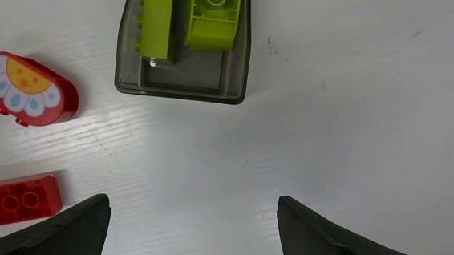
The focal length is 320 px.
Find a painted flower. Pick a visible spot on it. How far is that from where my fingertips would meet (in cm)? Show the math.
Where the fingertips would meet: at (192, 203), depth ≈ 14.9 cm
Painted flower: at (25, 91), depth ≈ 21.9 cm
Forward = object depth - fingertip depth = 21.9 - 14.9 = 7.0 cm
Right of the fingertips ≈ -12.0 cm
Down from the fingertips ≈ -6.9 cm
Total distance = √(forward² + right² + down²) = √(7.0² + (-12.0)² + (-6.9)²) = 15.5 cm
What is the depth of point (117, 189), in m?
0.268
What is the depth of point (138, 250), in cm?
27.9
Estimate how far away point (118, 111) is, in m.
0.256
